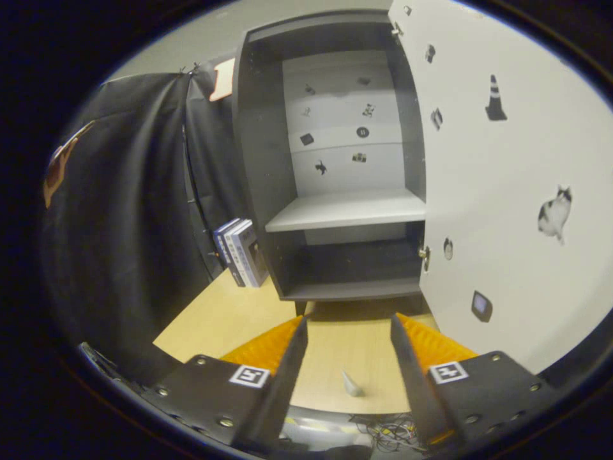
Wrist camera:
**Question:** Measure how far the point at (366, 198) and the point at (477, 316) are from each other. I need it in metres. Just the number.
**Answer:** 0.423

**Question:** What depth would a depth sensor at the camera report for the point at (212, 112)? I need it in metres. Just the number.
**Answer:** 0.750

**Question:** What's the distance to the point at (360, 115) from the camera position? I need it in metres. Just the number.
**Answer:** 0.539

